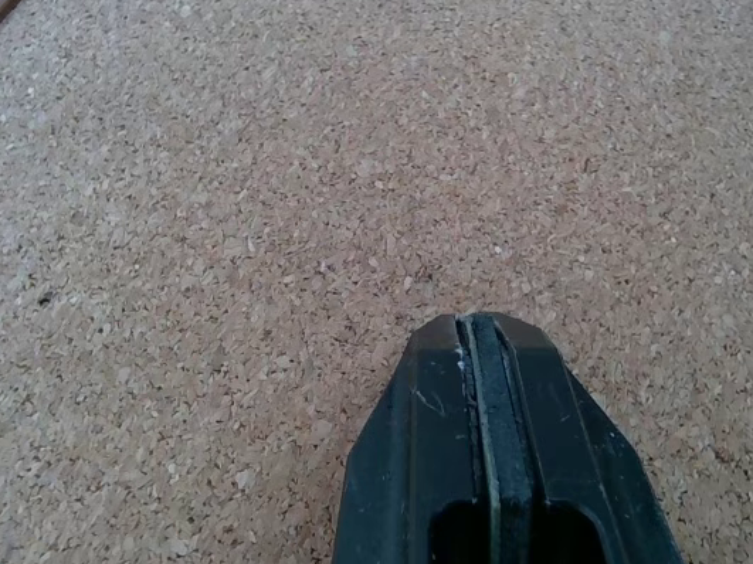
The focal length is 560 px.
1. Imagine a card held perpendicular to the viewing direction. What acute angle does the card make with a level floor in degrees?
~27 deg
